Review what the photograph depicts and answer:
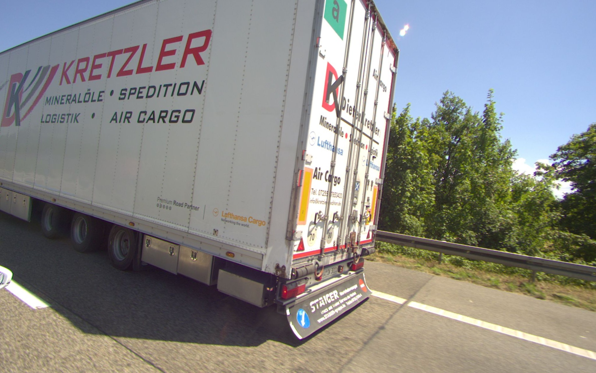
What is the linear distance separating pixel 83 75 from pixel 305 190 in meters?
4.90

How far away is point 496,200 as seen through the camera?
11928 millimetres

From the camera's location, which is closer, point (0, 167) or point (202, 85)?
point (202, 85)

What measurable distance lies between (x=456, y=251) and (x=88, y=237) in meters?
8.09

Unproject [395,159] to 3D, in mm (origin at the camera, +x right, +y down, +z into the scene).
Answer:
(793, -279, 2512)

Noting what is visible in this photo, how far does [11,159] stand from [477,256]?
11124 mm

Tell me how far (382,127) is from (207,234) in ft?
7.35

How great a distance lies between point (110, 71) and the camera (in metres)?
4.85

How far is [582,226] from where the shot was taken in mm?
12738

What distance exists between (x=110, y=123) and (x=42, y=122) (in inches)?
102

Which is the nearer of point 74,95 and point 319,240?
point 319,240

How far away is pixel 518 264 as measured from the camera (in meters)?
7.08

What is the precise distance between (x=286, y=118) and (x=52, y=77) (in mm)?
5784

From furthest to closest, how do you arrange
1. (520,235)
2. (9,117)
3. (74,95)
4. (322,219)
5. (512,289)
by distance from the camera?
1. (520,235)
2. (9,117)
3. (512,289)
4. (74,95)
5. (322,219)

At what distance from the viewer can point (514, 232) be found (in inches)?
390

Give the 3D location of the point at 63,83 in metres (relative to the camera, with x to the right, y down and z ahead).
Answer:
(-4.42, -2.01, 5.74)

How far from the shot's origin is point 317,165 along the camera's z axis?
2.86 m

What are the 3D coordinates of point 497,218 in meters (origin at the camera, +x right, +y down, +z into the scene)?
(6.72, 0.75, 10.41)

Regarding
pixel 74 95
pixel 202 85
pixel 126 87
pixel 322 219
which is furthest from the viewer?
pixel 74 95

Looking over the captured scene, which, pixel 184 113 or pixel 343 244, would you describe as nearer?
pixel 343 244

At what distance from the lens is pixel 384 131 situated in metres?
2.57

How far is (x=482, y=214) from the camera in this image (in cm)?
1051

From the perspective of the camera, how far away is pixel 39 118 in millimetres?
6134
